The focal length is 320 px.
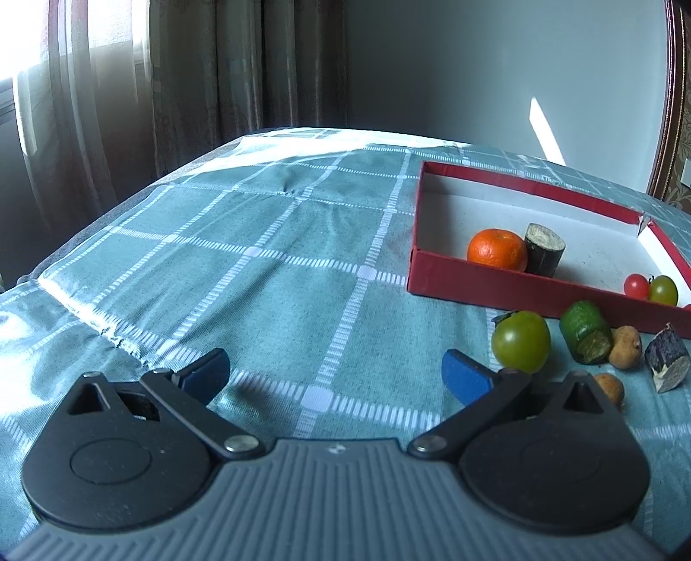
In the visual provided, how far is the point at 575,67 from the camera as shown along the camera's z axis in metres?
0.670

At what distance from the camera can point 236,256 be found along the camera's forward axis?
240mm

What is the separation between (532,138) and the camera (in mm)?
901

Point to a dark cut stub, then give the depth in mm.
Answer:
(544, 249), 192 mm

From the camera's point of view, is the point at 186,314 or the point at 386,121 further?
the point at 386,121

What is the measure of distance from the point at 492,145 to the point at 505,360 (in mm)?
1097

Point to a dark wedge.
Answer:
[667, 365]

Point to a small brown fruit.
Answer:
(625, 353)

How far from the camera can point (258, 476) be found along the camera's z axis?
1.97 inches

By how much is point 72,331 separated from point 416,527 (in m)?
0.232

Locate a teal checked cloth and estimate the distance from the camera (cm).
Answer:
[258, 258], 23.8 cm

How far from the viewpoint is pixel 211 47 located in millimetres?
634

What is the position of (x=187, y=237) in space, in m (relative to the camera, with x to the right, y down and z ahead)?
(-0.134, -0.032, 0.266)

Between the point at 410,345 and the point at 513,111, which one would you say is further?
the point at 513,111

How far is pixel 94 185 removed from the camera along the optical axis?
533mm

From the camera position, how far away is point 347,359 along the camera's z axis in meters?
0.164

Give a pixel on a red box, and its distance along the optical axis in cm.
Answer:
(496, 286), 18.1 cm

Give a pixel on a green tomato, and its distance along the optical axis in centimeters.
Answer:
[521, 340], 14.2 centimeters

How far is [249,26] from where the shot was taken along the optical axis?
0.642 metres

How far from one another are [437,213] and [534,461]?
272 millimetres

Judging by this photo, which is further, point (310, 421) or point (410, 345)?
point (410, 345)

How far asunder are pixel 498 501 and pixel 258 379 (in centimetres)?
13.3

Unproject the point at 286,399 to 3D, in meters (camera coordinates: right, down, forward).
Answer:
(-0.024, 0.060, 0.143)
